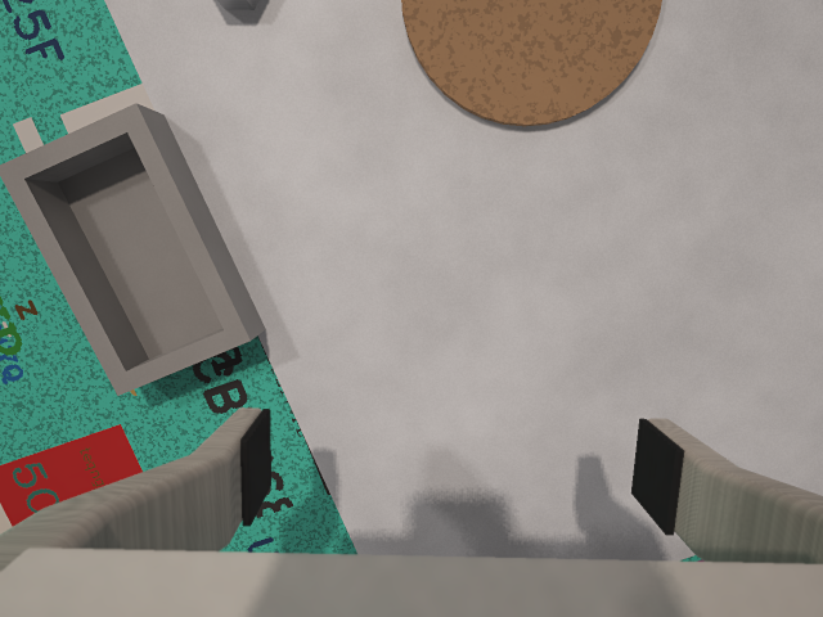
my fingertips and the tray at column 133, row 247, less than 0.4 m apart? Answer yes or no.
yes
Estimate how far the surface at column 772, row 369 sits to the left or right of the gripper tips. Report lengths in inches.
right by 5.6 in
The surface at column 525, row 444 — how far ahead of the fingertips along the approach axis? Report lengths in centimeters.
7.5 cm
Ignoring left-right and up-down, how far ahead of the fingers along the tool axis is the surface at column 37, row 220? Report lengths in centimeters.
5.6 cm
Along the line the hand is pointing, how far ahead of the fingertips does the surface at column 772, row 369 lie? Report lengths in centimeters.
7.3 cm
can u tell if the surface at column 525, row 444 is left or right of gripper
right
